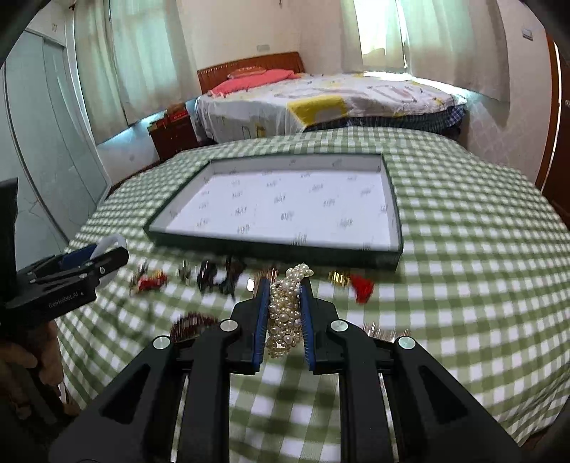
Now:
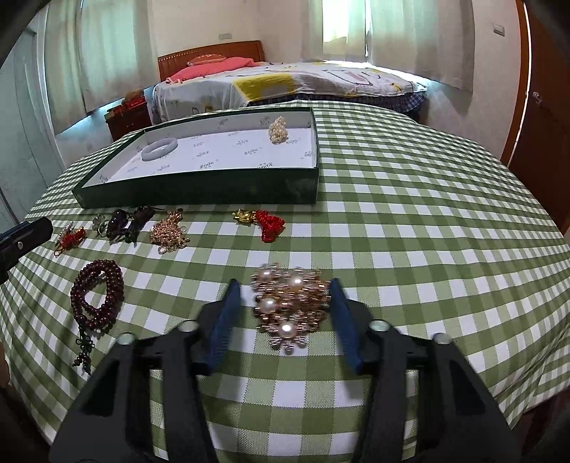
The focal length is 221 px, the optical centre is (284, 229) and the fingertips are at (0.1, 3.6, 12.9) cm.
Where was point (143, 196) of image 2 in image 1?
[228, 248]
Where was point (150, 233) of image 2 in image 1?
[247, 289]
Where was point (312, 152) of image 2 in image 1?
[388, 208]
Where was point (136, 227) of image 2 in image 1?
[232, 283]
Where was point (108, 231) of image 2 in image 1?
[198, 282]
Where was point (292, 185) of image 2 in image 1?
[380, 260]
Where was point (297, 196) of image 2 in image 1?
[383, 266]
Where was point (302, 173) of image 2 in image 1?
[390, 253]
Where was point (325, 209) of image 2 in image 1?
[403, 272]
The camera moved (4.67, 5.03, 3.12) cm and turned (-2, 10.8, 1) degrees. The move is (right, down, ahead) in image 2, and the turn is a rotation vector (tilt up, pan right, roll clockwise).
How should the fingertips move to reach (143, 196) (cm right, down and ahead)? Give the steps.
Match in image 1: (228, 248)
Lens distortion: too large to triangulate
Depth by eye ≈ 19.4 cm
Right of the camera ≈ -14.9 cm
Down from the camera ≈ -3.5 cm
From the fingertips = (right, down, depth) - fingertips = (-14.9, -3.5, 19.4) - (0.1, 3.6, 12.9) = (-15.0, -7.1, 6.5) cm
Would the fingertips close on that exact spot? no
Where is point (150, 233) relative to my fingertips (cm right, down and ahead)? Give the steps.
Match in image 1: (247, 289)
Lens distortion: too large to triangulate
Depth by eye ≈ 17.4 cm
Right of the camera ≈ -12.3 cm
Down from the camera ≈ 0.3 cm
From the fingertips = (right, down, depth) - fingertips = (-12.3, 0.3, 17.4) - (0.1, 3.6, 12.9) = (-12.4, -3.3, 4.5) cm
Would the fingertips close on that exact spot? no
